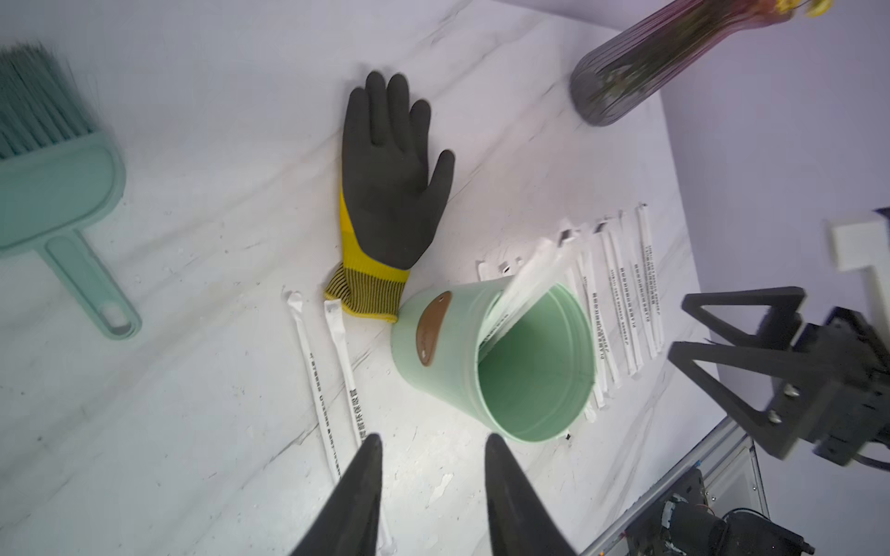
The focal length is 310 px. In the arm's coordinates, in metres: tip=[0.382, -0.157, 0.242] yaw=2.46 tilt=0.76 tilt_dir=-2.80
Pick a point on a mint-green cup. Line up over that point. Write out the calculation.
Mint-green cup: pixel (524, 390)
Going straight down, the gripper lands at: (333, 367)
Offset right in the image ~ 0.144 m
Offset up in the image ~ -0.016 m
Image right, in the arm's axes = (cos(yaw), sin(yaw)) = (cos(2.46), sin(2.46)) = (-0.777, 0.630)
Image up, in the arm's axes = (-sin(yaw), cos(yaw)) = (-0.630, -0.777)
Move = offset right * image right + offset up * image up = 0.144 * (-0.777, 0.630) + (-0.016) * (-0.630, -0.777) = (-0.102, 0.103) m
Goal = tip + move = (0.382, -0.157) + (-0.102, 0.103) = (0.280, -0.054) m
Length of the move = sqrt((-0.102)**2 + 0.103**2) = 0.145 m
Lined up before the move (within 0.02 m)? 0.145 >= 0.02, so no
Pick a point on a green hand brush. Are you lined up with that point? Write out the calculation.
Green hand brush: pixel (72, 163)
Going straight down, the gripper lands at: (333, 367)
Offset right in the image ~ -0.187 m
Offset up in the image ~ 0.143 m
Image right, in the arm's axes = (cos(yaw), sin(yaw)) = (cos(2.46), sin(2.46)) = (-0.777, 0.630)
Image up, in the arm's axes = (-sin(yaw), cos(yaw)) = (-0.630, -0.777)
Move = offset right * image right + offset up * image up = -0.187 * (-0.777, 0.630) + 0.143 * (-0.630, -0.777) = (0.055, -0.229) m
Goal = tip + move = (0.382, -0.157) + (0.055, -0.229) = (0.437, -0.386) m
Length of the move = sqrt(0.055**2 + (-0.229)**2) = 0.236 m
Lined up (within 0.02 m)? 0.236 >= 0.02, so no
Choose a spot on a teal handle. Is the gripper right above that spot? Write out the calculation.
Teal handle: pixel (66, 251)
Going straight down, the gripper lands at: (333, 367)
Offset right in the image ~ -0.184 m
Offset up in the image ~ 0.084 m
Image right, in the arm's axes = (cos(yaw), sin(yaw)) = (cos(2.46), sin(2.46)) = (-0.777, 0.630)
Image up, in the arm's axes = (-sin(yaw), cos(yaw)) = (-0.630, -0.777)
Move = offset right * image right + offset up * image up = -0.184 * (-0.777, 0.630) + 0.084 * (-0.630, -0.777) = (0.090, -0.181) m
Goal = tip + move = (0.382, -0.157) + (0.090, -0.181) = (0.472, -0.338) m
Length of the move = sqrt(0.090**2 + (-0.181)**2) = 0.202 m
Lined up (within 0.02 m)? 0.202 >= 0.02, so no
